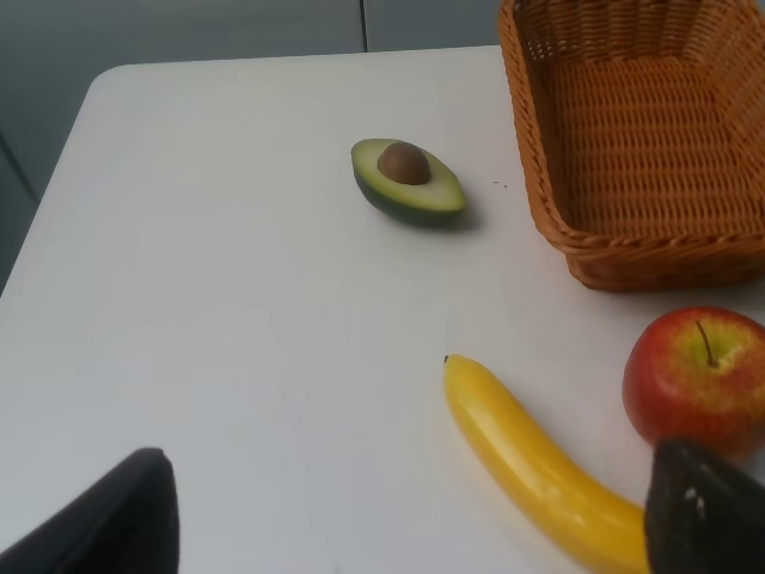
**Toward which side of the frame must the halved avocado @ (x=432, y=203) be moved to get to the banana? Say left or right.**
Right.

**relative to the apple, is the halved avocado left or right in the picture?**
Left.

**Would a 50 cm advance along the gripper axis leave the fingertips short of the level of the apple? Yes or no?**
No.

